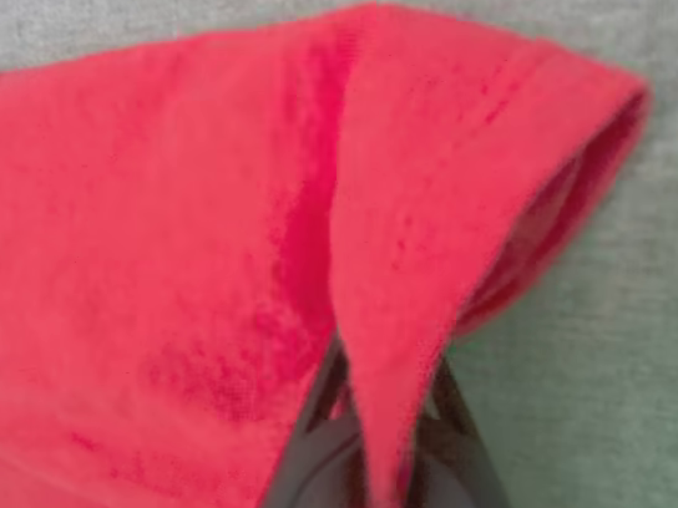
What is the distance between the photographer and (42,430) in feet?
0.521

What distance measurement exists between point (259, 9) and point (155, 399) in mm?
82

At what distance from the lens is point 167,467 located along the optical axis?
0.139 m

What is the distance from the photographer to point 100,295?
138 mm

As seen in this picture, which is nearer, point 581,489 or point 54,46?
point 581,489

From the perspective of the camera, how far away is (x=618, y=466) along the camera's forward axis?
0.096 meters

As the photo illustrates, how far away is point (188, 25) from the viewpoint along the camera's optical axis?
132 mm

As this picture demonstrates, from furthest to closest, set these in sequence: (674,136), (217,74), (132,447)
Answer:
1. (132,447)
2. (217,74)
3. (674,136)

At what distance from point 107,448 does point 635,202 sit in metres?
0.128

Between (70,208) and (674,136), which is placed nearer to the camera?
(674,136)

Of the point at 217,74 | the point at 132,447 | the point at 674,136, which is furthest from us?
the point at 132,447

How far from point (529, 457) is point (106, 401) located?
0.094 meters

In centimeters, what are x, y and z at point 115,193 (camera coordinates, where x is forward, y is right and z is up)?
(13.6, -4.8, 1.3)

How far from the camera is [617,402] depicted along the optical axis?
9.6 cm

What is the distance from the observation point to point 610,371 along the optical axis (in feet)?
0.315

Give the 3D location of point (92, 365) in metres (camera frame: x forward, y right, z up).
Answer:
(0.141, -0.056, -0.025)

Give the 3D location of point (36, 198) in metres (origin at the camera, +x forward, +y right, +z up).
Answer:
(0.149, -0.071, 0.013)

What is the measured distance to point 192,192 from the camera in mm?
121

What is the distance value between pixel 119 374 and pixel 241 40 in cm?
7.5

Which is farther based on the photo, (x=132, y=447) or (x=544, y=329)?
(x=132, y=447)

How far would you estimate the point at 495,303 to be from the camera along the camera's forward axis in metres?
0.103

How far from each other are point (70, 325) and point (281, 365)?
62 millimetres
